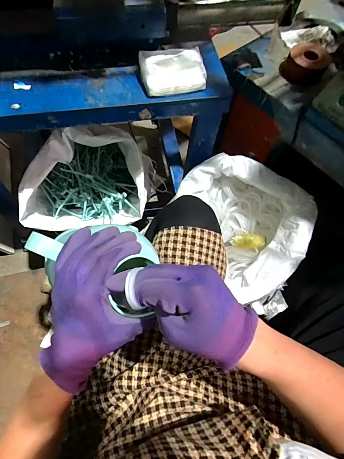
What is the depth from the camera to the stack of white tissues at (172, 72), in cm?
53.4
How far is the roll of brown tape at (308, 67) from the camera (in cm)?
66.4
